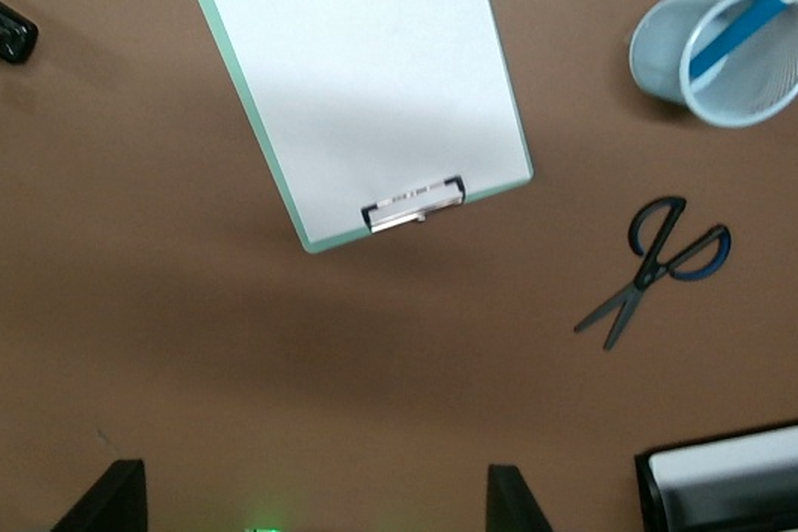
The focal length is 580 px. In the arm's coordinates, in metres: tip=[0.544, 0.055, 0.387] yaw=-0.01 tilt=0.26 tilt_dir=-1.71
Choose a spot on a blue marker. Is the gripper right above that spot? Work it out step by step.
Blue marker: pixel (740, 27)
Spot straight below the gripper: (357, 176)
Offset right in the picture: about 0.263 m
Offset up in the picture: about 0.121 m
Picture right, in the arm's axes = (cos(yaw), sin(yaw)) = (cos(-0.01), sin(-0.01)) = (1.000, -0.010)
Picture up, in the arm's axes = (-sin(yaw), cos(yaw)) = (0.010, 1.000)
Move = offset right * picture right + offset up * picture up = 0.263 * (1.000, -0.010) + 0.121 * (0.010, 1.000) = (0.264, 0.118) m
New position = tip + move = (0.544, 0.055) + (0.264, 0.118) = (0.808, 0.173) m
Distance to move = sqrt(0.264^2 + 0.118^2) = 0.289 m
Lined up (within 0.02 m)? 0.289 >= 0.02, so no
